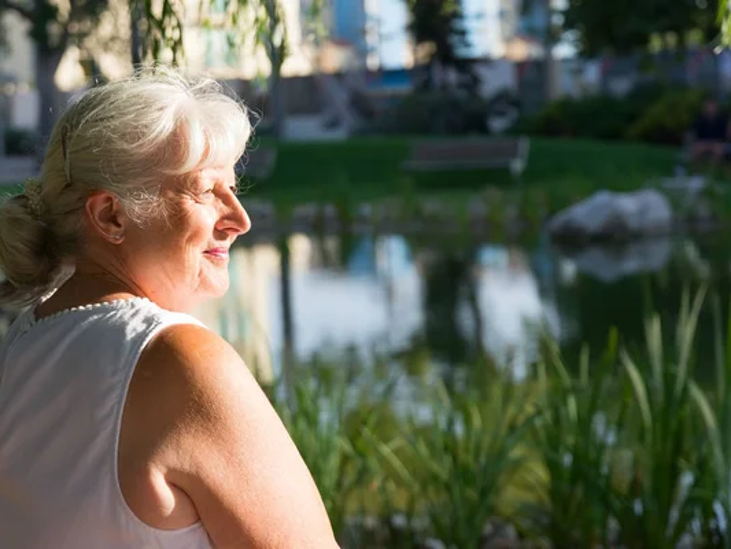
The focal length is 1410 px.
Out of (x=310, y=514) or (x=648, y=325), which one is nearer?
(x=310, y=514)

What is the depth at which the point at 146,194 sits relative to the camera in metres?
1.67

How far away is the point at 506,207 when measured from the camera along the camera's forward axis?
53.6 ft

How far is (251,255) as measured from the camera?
46.3 ft

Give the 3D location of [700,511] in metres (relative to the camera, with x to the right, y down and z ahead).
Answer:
(0.87, 0.62, 3.68)

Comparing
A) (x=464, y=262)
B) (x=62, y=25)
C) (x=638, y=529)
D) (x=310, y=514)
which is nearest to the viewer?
(x=310, y=514)

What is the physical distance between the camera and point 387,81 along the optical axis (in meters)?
42.1

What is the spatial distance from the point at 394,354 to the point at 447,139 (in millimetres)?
17226

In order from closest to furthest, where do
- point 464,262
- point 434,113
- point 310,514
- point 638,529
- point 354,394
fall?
point 310,514
point 638,529
point 354,394
point 464,262
point 434,113

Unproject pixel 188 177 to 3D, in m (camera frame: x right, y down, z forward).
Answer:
(-0.21, -0.12, 1.69)

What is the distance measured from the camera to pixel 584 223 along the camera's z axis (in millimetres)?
14745

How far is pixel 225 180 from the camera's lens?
1740 millimetres

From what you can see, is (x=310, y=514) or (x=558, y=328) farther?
(x=558, y=328)

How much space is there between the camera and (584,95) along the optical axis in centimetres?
2794

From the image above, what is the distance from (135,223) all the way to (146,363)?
0.25 metres

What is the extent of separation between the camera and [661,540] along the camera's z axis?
361cm

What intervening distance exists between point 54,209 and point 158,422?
0.39m

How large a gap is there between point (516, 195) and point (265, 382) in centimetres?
1310

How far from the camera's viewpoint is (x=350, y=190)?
19858 mm

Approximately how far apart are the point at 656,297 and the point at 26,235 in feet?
29.2

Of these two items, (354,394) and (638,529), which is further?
(354,394)

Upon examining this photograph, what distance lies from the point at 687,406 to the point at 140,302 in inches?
91.5

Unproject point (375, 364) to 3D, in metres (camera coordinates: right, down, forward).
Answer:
(0.06, 0.52, 8.20)
